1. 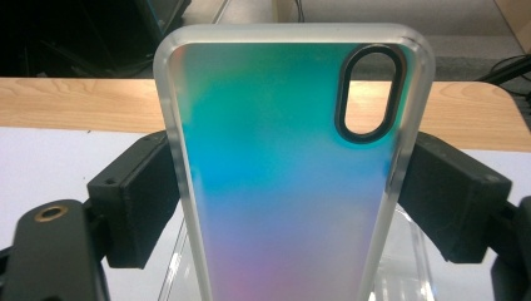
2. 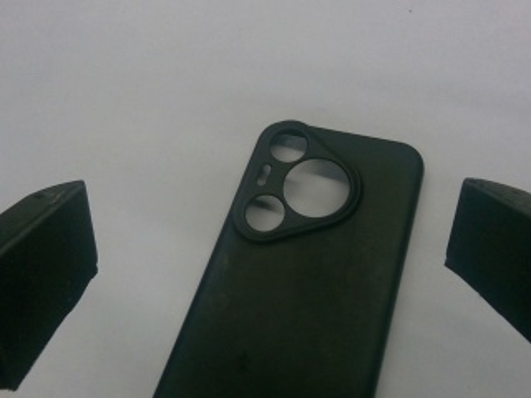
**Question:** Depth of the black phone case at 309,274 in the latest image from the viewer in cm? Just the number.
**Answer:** 14.6

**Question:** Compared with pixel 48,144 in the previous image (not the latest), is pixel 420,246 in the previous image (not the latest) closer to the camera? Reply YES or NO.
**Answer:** YES

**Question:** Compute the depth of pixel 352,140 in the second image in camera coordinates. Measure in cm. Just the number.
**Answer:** 17.0

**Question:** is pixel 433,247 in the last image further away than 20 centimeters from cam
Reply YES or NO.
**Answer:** NO

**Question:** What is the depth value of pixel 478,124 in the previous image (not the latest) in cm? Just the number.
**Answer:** 25.0

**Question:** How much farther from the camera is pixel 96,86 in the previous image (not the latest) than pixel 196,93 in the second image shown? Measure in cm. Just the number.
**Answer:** 13.6

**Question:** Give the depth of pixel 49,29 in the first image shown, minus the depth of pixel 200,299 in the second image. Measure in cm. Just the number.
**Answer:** 98.6

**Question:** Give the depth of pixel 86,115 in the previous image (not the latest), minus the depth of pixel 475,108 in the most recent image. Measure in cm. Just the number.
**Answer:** 14.0

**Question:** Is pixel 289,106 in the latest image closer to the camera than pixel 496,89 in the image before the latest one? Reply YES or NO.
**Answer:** YES

